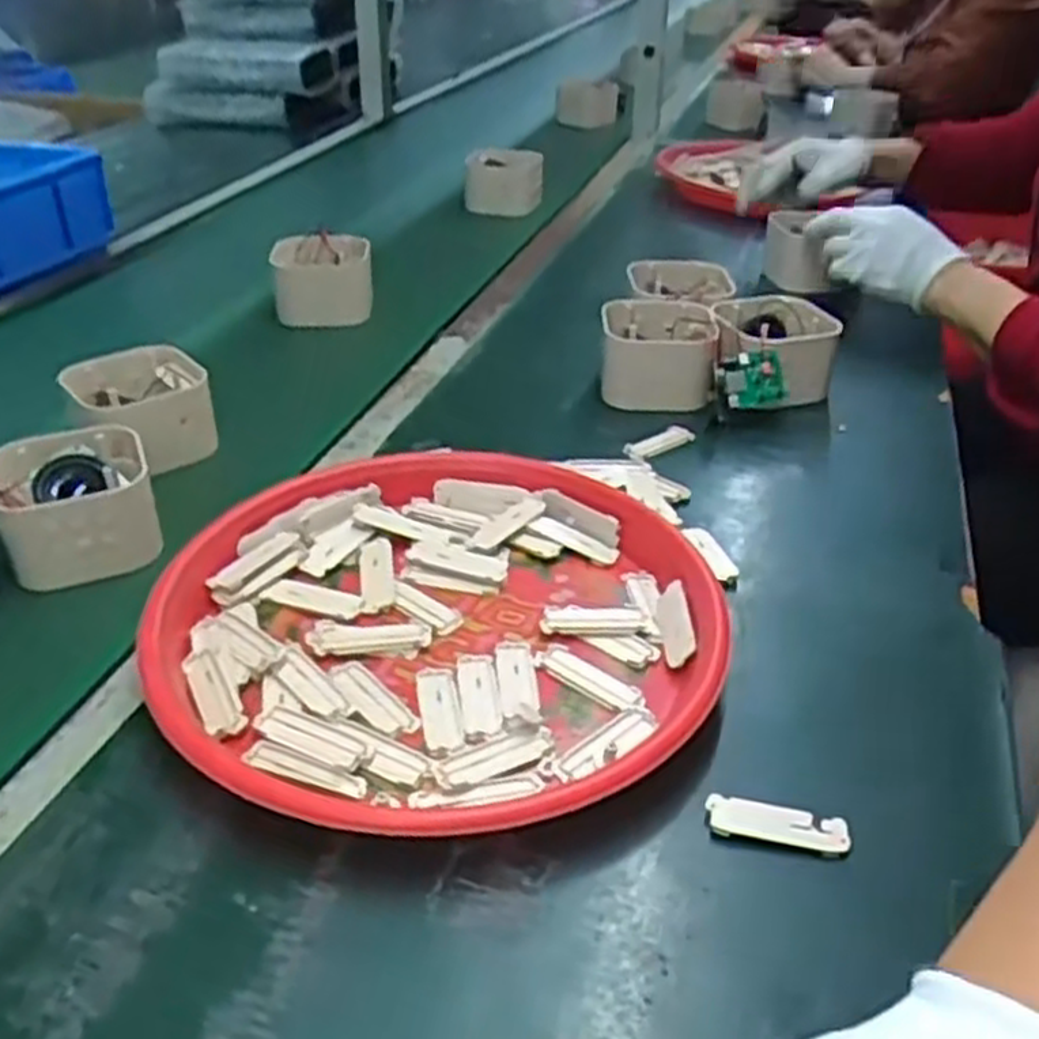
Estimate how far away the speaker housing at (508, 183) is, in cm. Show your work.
Edge pixels: (464, 182), (543, 182)
Real size: about 9.8 cm
Size in the image = 543 - 464 = 79 px
Focal length: about 1000 px
Depth = focal length * real size / size in the image = 1000 * 9.8 / 79 = 124.1 cm
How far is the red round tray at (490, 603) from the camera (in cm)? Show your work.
Edge pixels: (136, 641), (731, 641)
Real size: about 31.6 cm
Size in the image = 731 - 136 = 595 px
Depth = focal length * real size / size in the image = 1000 * 31.6 / 595 = 53.1 cm
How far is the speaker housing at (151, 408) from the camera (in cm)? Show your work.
Edge pixels: (58, 384), (210, 384)
Real size: about 10.8 cm
Size in the image = 210 - 58 = 152 px
Depth = focal length * real size / size in the image = 1000 * 10.8 / 152 = 71.1 cm
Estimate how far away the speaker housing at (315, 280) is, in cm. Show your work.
Edge pixels: (272, 280), (372, 280)
Real size: about 9.4 cm
Size in the image = 372 - 272 = 100 px
Depth = focal length * real size / size in the image = 1000 * 9.4 / 100 = 94.0 cm
